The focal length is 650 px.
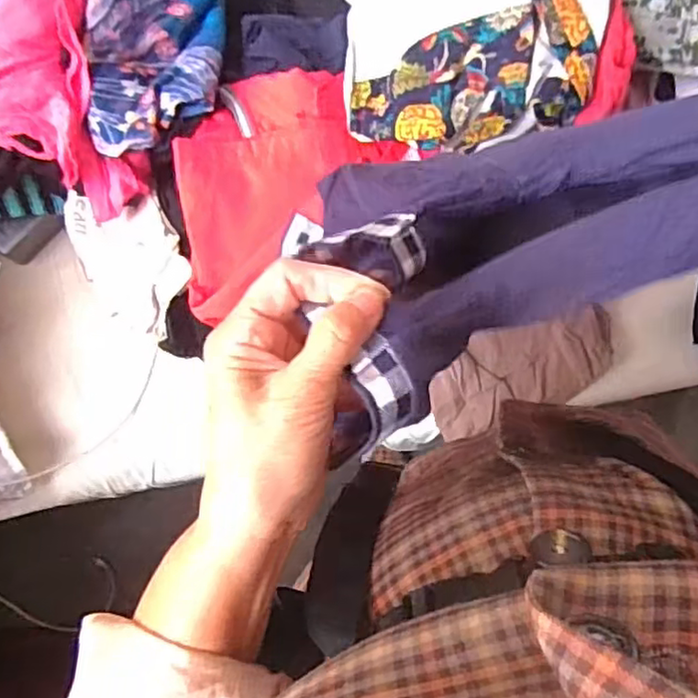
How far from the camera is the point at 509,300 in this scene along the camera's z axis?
325 mm

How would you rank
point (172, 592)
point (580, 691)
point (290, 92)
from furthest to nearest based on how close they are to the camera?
point (290, 92), point (172, 592), point (580, 691)

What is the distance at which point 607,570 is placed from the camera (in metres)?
0.210

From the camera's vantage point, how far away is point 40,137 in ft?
2.179

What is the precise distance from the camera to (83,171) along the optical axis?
67.1 cm

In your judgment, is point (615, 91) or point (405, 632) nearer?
point (405, 632)

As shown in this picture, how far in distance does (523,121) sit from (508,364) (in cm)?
28.0

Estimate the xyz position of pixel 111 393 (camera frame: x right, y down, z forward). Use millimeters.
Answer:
(-291, 59, 817)

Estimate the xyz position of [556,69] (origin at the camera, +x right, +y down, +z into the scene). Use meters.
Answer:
(0.186, -0.244, 0.609)

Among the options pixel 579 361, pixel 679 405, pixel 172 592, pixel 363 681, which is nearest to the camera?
pixel 363 681

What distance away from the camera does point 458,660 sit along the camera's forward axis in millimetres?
202

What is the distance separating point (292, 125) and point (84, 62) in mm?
200

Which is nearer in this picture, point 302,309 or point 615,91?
point 302,309

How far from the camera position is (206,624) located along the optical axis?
0.847 ft

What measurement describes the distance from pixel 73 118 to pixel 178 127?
9.4cm

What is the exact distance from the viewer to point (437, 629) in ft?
0.714

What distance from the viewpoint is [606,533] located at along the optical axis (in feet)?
0.895

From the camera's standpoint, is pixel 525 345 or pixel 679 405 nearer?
pixel 525 345

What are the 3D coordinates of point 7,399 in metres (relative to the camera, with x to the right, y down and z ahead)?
(-0.418, 0.067, 0.820)

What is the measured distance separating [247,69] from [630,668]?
70.0 centimetres

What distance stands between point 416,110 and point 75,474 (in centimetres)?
56.6

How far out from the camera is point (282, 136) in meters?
0.663

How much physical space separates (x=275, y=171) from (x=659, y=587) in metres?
0.545
